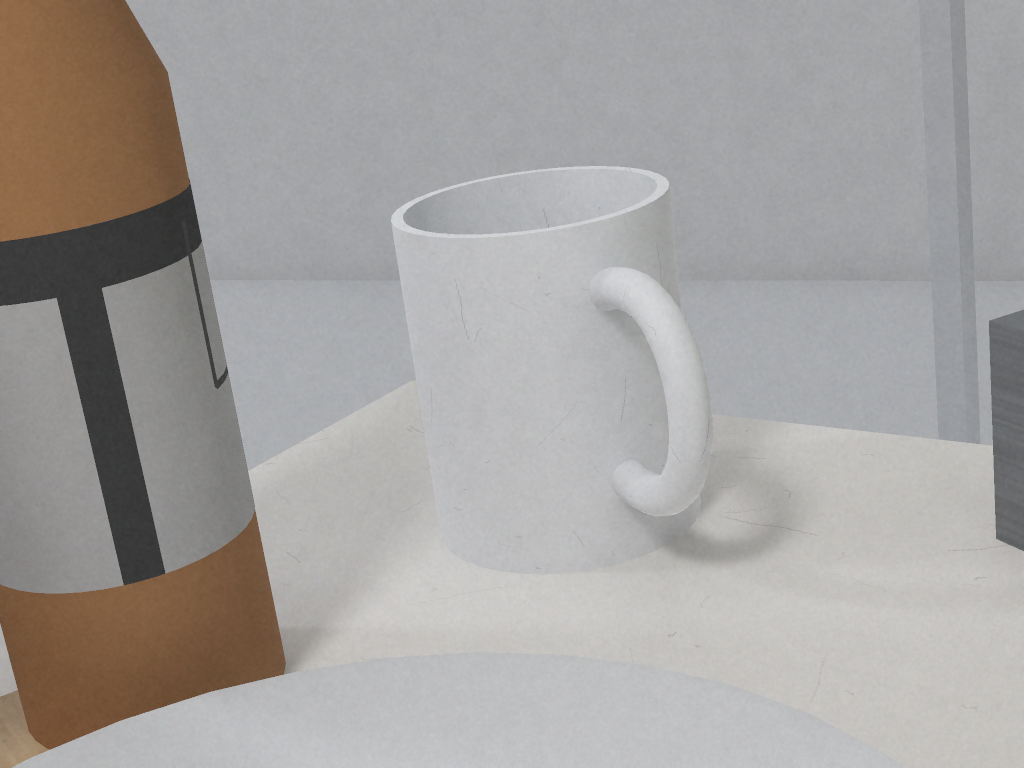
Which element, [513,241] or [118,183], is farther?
[513,241]

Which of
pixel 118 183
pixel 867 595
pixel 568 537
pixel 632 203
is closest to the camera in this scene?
pixel 118 183

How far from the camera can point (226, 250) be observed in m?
3.862

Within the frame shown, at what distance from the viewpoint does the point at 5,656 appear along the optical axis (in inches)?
15.71

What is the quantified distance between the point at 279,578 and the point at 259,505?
0.053 m

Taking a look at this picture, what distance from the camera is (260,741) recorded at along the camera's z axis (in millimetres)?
316

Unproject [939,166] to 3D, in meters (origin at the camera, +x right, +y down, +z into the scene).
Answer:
(0.516, -0.263, 1.934)

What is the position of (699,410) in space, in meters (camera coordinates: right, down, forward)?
(0.042, 0.006, 0.357)

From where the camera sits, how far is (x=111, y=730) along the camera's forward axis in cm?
31.9

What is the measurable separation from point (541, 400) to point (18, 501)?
125 mm

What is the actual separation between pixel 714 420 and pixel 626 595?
0.113 metres

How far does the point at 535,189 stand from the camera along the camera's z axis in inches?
17.28

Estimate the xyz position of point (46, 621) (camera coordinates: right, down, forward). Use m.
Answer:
(-0.098, 0.050, 0.336)

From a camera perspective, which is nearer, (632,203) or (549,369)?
(549,369)

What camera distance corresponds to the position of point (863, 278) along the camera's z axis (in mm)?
3211

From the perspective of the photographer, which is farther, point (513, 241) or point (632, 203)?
point (632, 203)

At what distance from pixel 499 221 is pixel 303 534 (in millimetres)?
103

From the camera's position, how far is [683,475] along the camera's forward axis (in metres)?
0.365

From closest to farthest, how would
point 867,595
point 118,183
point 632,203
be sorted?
point 118,183, point 867,595, point 632,203

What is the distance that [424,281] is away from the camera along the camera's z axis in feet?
1.282

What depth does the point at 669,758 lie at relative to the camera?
0.293 meters

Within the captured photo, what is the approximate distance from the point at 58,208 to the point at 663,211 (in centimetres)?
15.2

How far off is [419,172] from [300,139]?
0.309m
